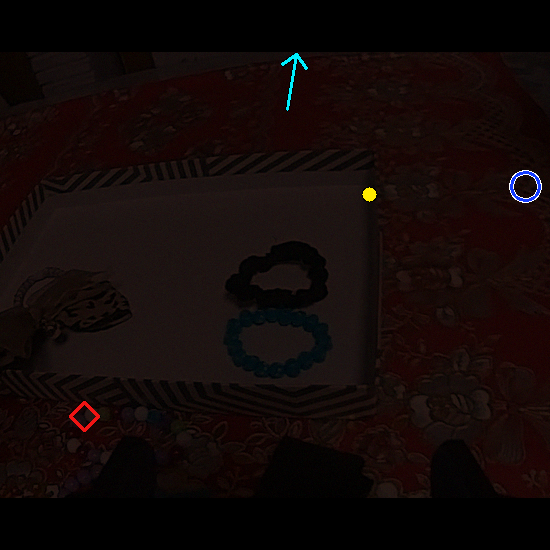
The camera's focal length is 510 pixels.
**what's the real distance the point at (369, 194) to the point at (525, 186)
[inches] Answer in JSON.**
{"value_in": 5.5}

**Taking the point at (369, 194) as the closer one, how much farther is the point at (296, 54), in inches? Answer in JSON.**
{"value_in": 10.8}

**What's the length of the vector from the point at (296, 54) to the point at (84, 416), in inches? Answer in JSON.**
{"value_in": 22.9}

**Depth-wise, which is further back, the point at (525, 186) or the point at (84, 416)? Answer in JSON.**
{"value": "point at (525, 186)"}

